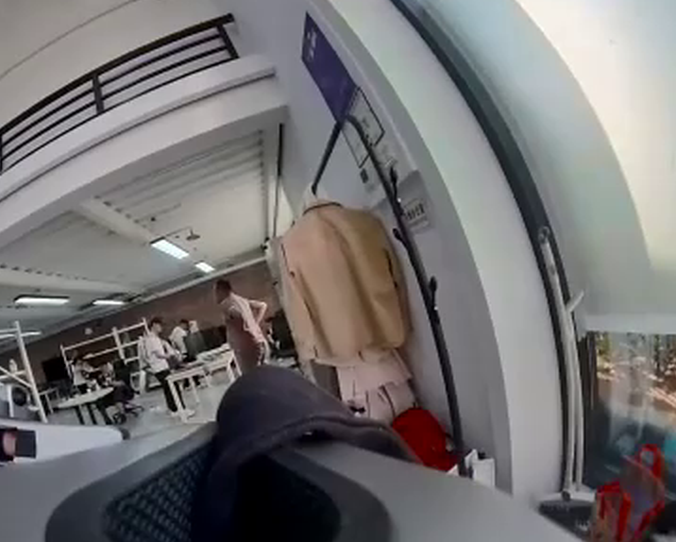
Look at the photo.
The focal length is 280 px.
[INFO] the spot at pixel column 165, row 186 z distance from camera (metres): 2.691
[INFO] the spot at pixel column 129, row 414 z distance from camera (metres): 4.161
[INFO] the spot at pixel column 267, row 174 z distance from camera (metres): 3.438
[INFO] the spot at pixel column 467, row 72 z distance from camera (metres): 0.968
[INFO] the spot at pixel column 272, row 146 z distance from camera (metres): 2.759
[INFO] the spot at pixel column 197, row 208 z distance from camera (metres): 3.592
